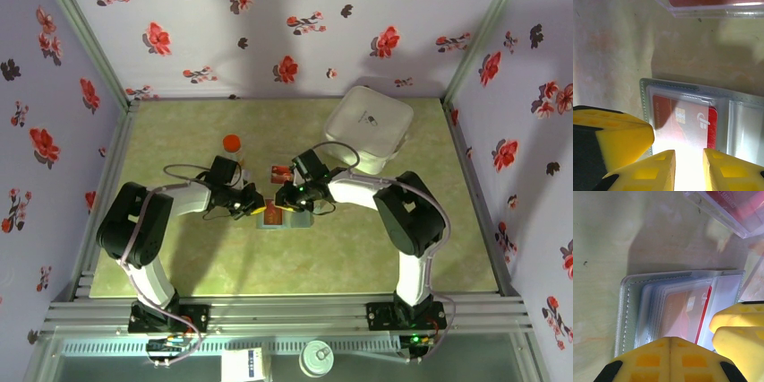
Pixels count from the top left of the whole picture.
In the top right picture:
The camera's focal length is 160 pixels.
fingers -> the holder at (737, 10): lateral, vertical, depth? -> Roughly 1 inch right, 3 inches up and 1 inch forward.
